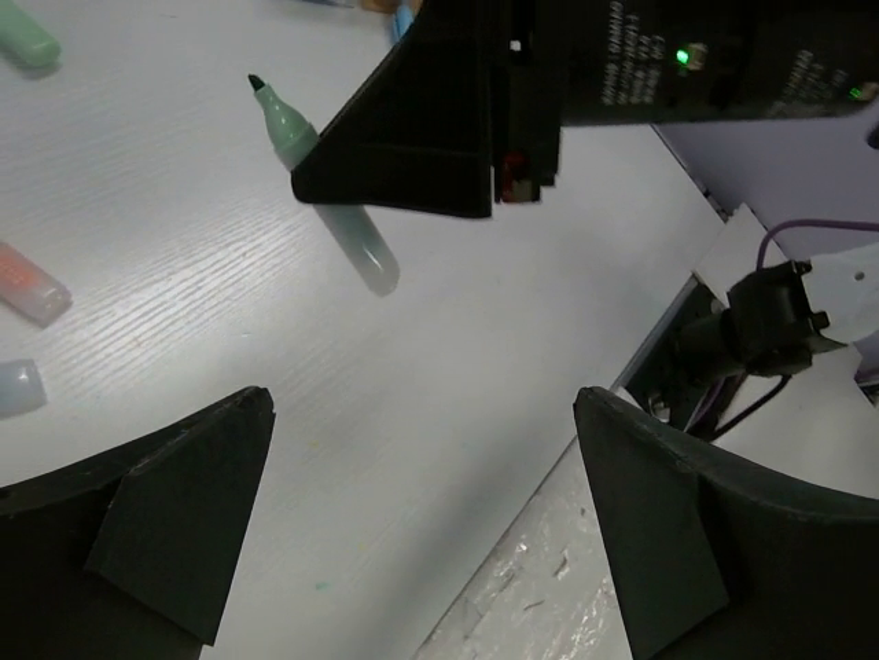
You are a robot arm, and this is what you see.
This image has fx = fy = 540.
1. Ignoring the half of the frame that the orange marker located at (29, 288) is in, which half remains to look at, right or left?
right
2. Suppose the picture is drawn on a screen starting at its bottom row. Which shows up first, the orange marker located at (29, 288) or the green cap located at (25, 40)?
the orange marker
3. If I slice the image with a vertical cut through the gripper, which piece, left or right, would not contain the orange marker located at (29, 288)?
right
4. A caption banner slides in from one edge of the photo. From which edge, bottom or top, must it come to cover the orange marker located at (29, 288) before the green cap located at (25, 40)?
bottom
